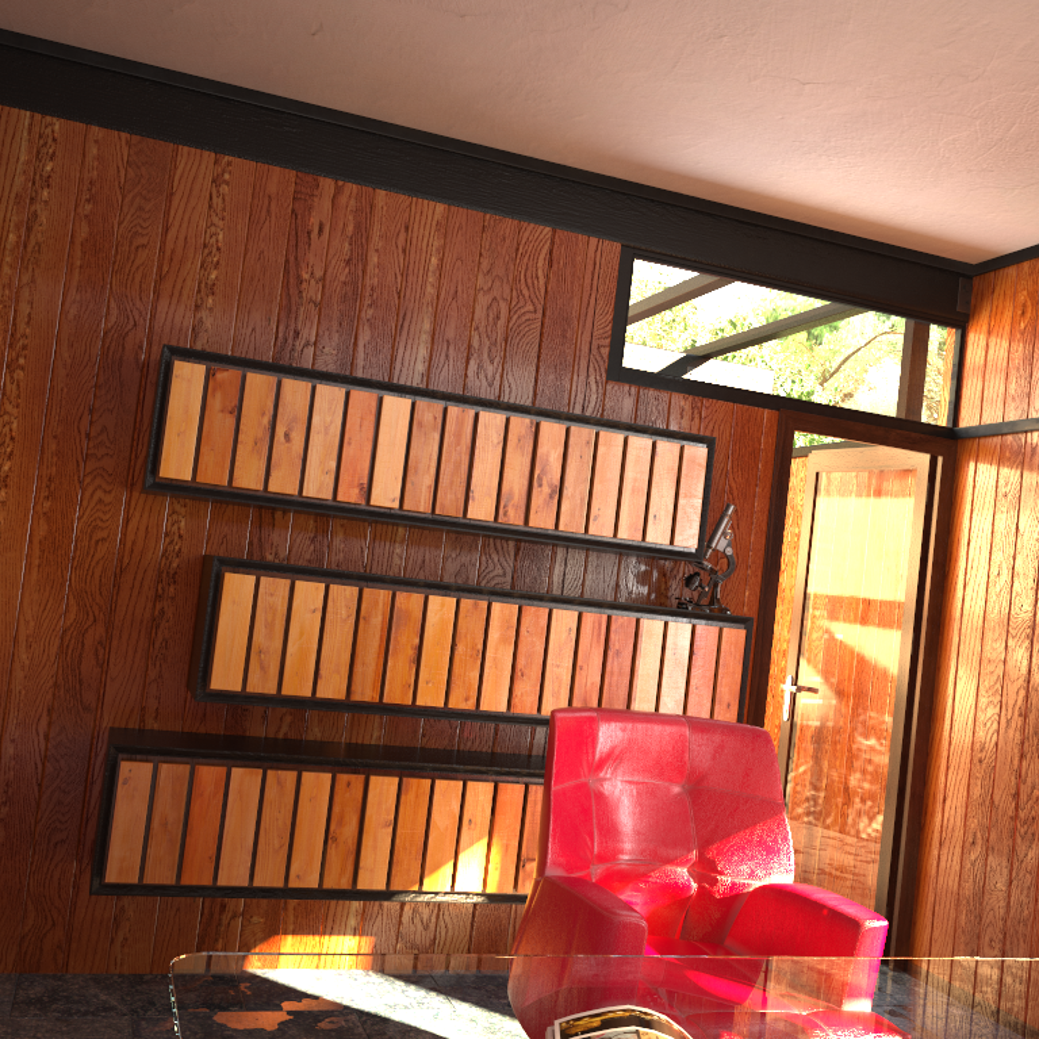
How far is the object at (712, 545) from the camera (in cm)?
381.8
